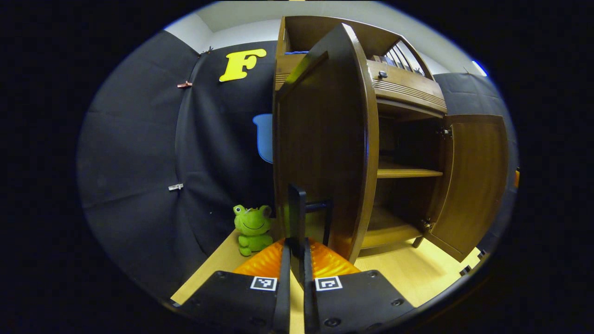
The range from the camera to the surface at (378, 101) is 30.8 cm.
Measured from the camera, the farther of the surface at (222, 155) and the green frog toy at (252, 229) is the surface at (222, 155).
The surface at (291, 243) sits 12.1 cm from the camera.
The range from the camera to the surface at (269, 199) is 83.8 cm.
